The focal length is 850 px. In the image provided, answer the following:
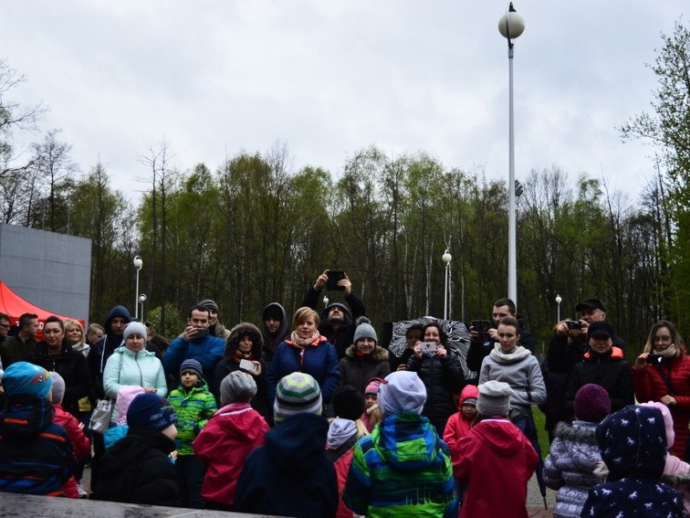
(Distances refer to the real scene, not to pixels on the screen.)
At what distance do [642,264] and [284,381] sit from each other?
183ft

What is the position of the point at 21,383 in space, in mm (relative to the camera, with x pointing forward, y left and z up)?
(5650, 2179, -836)

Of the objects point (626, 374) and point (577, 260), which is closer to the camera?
point (626, 374)

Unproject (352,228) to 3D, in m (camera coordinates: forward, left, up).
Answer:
(54.21, -0.49, 1.93)

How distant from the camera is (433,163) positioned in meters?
60.7

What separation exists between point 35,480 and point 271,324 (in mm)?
4527

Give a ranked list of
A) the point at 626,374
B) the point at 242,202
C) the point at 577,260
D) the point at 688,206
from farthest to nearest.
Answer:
the point at 577,260
the point at 242,202
the point at 688,206
the point at 626,374

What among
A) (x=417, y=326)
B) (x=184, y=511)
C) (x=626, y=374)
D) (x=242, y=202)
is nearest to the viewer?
(x=184, y=511)

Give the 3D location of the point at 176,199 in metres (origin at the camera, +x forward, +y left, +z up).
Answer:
(63.61, 12.72, 4.48)

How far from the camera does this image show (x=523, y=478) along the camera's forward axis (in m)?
5.99

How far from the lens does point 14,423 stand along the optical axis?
5083 mm

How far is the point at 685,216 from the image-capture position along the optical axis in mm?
28509

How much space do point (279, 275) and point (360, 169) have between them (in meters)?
11.8

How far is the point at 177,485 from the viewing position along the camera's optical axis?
4.79 m

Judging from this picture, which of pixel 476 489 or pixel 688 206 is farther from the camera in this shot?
pixel 688 206

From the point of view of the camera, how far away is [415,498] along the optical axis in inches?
189

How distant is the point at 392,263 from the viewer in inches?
2198

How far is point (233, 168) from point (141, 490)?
49069 mm

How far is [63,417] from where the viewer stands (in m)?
6.31

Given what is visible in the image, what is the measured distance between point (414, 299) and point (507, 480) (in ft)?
173

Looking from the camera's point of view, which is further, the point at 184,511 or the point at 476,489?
the point at 476,489

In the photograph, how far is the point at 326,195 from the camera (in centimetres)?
5920

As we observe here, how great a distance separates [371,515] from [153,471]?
125 centimetres
